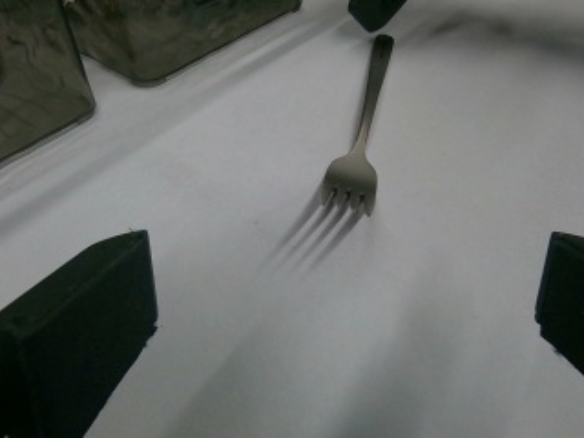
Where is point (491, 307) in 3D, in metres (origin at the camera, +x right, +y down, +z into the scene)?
(0.075, 0.033, 0.145)

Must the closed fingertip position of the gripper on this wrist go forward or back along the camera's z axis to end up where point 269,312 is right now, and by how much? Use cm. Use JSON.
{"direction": "forward", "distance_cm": 2.3}

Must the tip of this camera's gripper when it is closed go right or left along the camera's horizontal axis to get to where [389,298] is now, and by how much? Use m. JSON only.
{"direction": "right", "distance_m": 0.021}

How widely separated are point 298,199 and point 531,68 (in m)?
0.22

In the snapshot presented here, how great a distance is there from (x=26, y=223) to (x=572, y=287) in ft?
0.56

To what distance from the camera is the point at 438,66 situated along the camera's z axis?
256 millimetres

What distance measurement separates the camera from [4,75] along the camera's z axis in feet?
0.49

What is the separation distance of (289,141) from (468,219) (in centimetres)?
9.1

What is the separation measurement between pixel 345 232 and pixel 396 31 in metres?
0.19

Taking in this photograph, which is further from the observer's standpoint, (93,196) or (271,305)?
(93,196)

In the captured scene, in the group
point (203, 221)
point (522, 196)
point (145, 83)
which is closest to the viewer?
point (203, 221)

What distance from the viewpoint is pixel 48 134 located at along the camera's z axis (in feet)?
0.58

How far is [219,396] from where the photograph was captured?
11.8 centimetres

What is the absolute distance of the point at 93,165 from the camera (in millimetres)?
173

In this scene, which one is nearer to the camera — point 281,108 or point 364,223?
point 364,223

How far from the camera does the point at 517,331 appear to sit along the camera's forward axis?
0.14m

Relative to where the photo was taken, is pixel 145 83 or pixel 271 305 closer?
pixel 271 305

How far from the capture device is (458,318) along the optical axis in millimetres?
141

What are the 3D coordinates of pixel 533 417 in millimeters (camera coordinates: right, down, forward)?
(77, 63, 121)

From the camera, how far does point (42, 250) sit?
14.4 centimetres

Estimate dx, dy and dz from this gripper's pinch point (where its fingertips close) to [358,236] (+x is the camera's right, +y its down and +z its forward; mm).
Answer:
(12, 0, 48)

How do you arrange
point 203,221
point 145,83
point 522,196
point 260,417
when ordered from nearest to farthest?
point 260,417 < point 203,221 < point 522,196 < point 145,83

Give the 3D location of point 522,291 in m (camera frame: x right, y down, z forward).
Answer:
(0.091, 0.028, 0.150)

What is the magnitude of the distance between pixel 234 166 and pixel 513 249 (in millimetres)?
126

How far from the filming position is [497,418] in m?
0.12

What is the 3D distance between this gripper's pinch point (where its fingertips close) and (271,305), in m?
0.04

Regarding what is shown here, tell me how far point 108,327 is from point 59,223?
0.10 m
